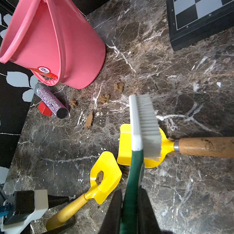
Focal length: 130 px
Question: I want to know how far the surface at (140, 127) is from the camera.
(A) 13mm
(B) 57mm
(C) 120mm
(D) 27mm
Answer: (C)

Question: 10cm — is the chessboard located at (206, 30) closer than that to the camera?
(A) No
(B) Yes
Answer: (A)

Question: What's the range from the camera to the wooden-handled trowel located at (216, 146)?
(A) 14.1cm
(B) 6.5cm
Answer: (A)

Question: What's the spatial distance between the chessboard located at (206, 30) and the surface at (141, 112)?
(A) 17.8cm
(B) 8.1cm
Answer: (A)

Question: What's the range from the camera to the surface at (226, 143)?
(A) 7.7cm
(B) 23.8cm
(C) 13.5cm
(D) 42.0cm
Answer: (C)

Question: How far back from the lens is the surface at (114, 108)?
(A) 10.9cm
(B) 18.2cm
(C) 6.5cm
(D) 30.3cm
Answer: (D)

